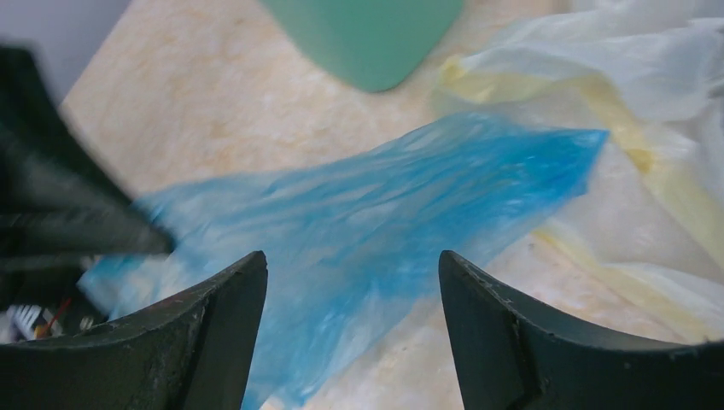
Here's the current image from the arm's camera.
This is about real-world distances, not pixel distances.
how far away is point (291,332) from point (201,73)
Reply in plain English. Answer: Straight-line distance, point (201,73) to point (291,332): 39.1 centimetres.
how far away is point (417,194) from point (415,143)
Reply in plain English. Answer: Straight-line distance, point (415,143) to point (417,194): 5.5 centimetres.
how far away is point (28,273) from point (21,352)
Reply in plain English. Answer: Straight-line distance, point (21,352) to point (28,273): 54.9 centimetres.
